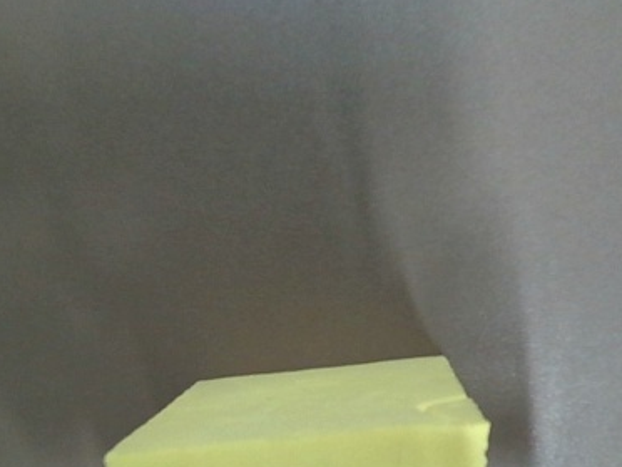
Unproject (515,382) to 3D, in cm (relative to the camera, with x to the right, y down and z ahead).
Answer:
(5.2, 3.8, 15.8)

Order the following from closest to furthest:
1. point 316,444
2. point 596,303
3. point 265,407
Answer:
point 316,444
point 265,407
point 596,303

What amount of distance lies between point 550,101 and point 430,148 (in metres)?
0.032

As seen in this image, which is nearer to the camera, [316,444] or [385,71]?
[316,444]

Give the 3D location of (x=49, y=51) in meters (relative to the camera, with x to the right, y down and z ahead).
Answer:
(-0.065, -0.045, 0.171)

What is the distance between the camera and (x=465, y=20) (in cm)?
16.0

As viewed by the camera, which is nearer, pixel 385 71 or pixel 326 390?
pixel 326 390

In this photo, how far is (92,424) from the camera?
170 millimetres

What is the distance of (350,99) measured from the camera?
0.163m

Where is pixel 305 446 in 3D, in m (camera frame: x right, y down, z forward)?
(-0.001, 0.034, 0.101)

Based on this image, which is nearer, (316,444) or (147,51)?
(316,444)

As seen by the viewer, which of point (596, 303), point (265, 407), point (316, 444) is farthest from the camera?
point (596, 303)

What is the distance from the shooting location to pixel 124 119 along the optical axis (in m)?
0.169

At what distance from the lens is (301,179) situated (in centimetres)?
16.4

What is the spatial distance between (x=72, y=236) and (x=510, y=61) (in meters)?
0.118

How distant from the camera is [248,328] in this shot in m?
0.165

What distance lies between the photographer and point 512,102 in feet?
0.520

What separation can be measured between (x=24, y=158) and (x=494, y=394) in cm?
13.3

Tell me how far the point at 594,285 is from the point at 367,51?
0.081 m

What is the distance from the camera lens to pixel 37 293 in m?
0.171

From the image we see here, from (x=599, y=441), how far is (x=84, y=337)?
134 mm

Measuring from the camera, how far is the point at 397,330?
161 mm

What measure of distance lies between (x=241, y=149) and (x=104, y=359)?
64 millimetres
